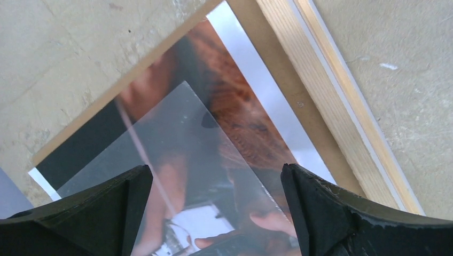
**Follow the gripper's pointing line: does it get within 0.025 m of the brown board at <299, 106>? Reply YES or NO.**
NO

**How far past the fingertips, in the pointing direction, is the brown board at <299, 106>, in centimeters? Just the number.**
3.5

